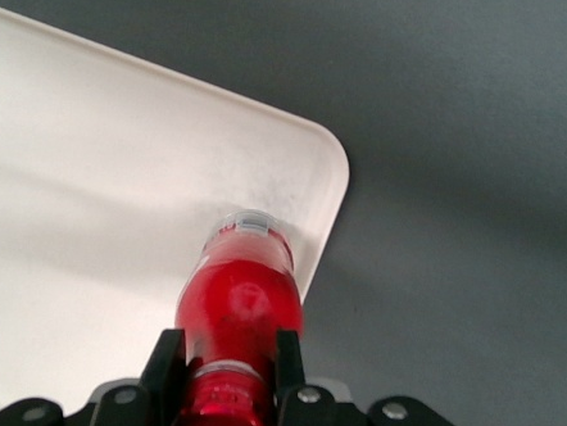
Give the depth of the coke bottle near 237,309 relative to the camera. (Unit: mm)
158 mm

how far between the coke bottle near 237,309 and the cream tray near 31,175
(Unit: mm)
232 mm

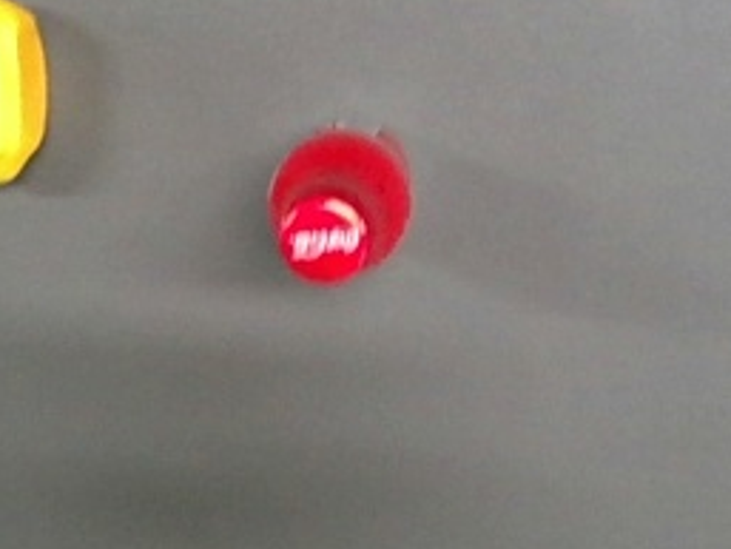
Give the depth of the red cap near 337,203 relative to the camera. (Unit: mm)
321 mm

how far between the point at 661,510 and the point at 223,473
(Unit: mm)
209 mm

